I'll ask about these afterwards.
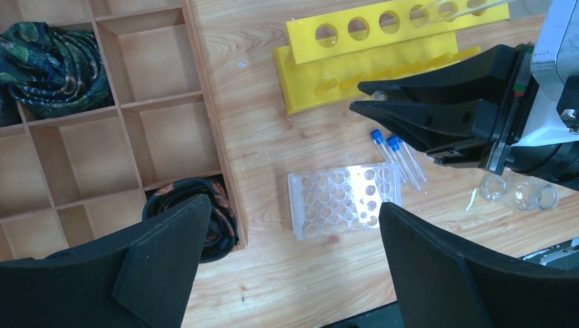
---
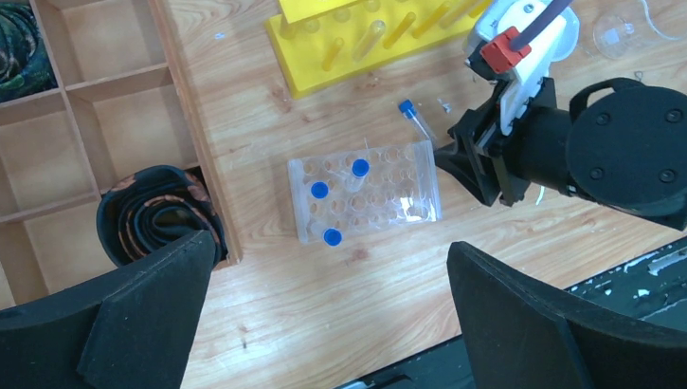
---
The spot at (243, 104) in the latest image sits 382 millimeters from the camera.
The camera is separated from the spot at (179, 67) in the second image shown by 341 millimeters.
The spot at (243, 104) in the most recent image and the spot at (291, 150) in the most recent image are 62 millimeters apart.
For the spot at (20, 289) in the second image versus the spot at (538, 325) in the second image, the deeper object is the spot at (20, 289) in the second image.
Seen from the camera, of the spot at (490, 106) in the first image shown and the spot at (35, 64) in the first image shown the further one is the spot at (35, 64) in the first image shown.
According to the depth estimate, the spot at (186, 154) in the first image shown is 345 millimeters from the camera.
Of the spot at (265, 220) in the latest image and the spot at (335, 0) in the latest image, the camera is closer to the spot at (335, 0) in the latest image.
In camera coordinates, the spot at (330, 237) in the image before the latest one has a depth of 388 millimeters.
